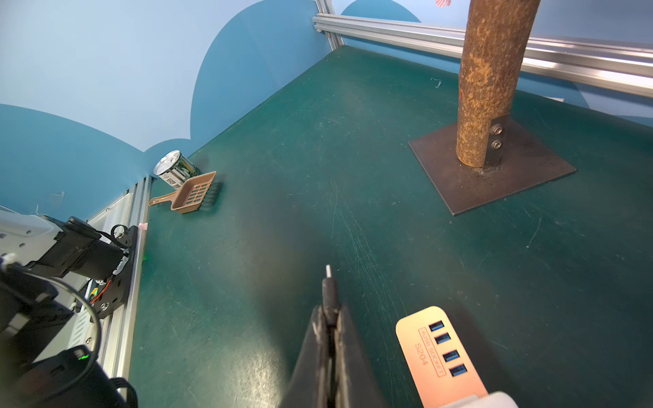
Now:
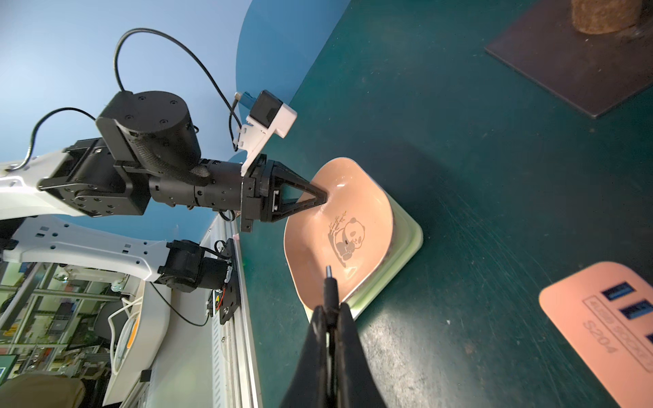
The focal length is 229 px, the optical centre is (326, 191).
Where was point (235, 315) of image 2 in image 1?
[114, 314]
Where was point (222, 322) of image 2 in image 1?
[94, 320]
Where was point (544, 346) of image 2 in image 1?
[392, 363]
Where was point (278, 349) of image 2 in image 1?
[163, 355]
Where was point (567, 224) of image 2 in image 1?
[424, 279]
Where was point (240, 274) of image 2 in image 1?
[136, 268]
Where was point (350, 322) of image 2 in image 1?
on the gripper
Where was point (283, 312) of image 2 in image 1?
[181, 317]
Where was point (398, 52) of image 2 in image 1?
[352, 116]
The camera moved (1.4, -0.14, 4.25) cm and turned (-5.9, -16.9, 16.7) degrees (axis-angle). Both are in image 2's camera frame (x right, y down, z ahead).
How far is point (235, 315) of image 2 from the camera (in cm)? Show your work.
Same point in image 1: (114, 314)
Lens distortion: small, but non-square pixels can throw off triangulation
Estimated depth ≈ 47.6 cm
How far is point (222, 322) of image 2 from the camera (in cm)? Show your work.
Same point in image 1: (94, 320)
Lens distortion: small, but non-square pixels can throw off triangulation
Estimated depth ≈ 48.7 cm
